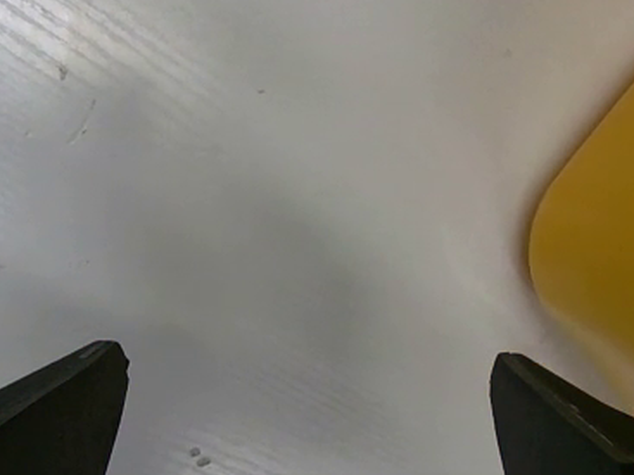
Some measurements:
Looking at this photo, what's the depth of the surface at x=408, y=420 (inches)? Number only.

10.0

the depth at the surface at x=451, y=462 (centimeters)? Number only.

26.5

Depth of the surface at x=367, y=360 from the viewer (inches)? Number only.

9.6

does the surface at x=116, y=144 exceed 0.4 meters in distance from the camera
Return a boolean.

false

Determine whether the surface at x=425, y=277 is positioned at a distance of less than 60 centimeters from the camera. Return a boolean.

true

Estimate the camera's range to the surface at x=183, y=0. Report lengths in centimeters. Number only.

20.6

